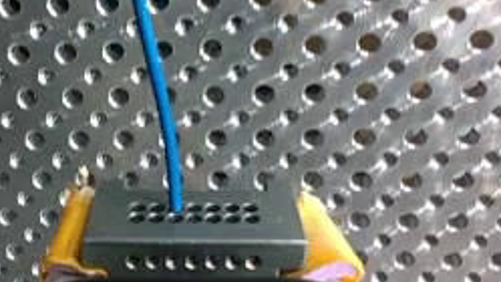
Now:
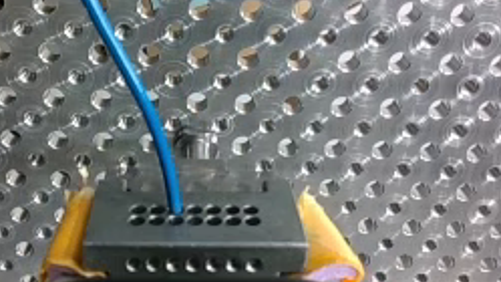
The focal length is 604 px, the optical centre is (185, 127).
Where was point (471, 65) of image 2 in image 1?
out of view
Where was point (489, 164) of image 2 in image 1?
out of view
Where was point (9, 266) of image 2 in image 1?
out of view
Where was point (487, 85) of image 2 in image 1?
out of view
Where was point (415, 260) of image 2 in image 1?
out of view
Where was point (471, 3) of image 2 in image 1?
out of view
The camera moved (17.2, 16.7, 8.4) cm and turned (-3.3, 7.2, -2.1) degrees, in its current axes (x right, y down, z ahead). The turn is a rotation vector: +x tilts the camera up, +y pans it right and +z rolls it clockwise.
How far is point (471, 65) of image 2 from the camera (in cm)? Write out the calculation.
Same point in image 1: out of view, so can't triangulate
Estimated depth ≈ 24.4 cm
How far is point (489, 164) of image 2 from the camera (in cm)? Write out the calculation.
Same point in image 1: out of view, so can't triangulate
Estimated depth ≈ 26.5 cm
